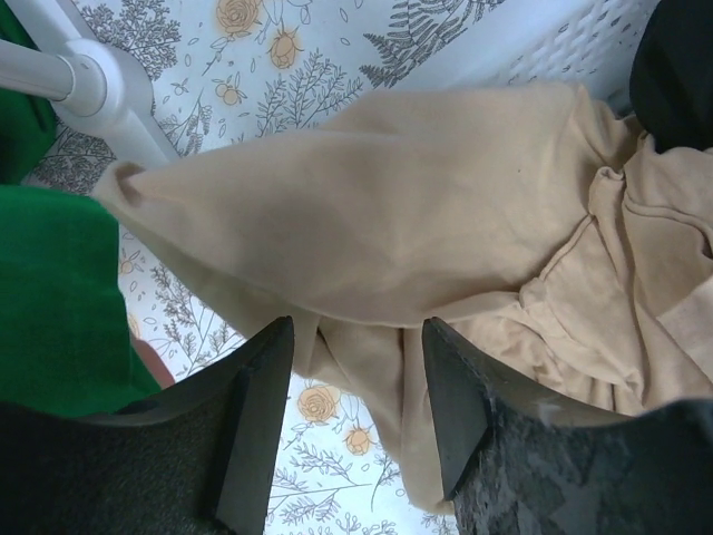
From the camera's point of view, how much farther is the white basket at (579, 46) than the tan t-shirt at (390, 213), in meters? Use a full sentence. Measured from the camera, the white basket at (579, 46) sits behind the tan t-shirt at (390, 213) by 0.032 meters.
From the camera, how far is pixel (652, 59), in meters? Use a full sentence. Along the camera's viewing axis, pixel (652, 59) is 0.169 meters out.
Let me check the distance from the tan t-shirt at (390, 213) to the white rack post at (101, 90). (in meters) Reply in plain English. Straight-line distance, the tan t-shirt at (390, 213) to the white rack post at (101, 90): 0.215 meters.
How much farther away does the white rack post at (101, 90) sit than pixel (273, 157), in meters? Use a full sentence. Behind pixel (273, 157), at a greater camera distance, sits the white rack post at (101, 90), by 0.127 meters.
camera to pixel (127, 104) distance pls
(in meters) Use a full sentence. Pixel (127, 104) sits 0.270 meters from the camera.
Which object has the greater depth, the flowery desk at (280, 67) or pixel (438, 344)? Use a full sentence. Out of the flowery desk at (280, 67) and pixel (438, 344), the one further from the camera is the flowery desk at (280, 67).
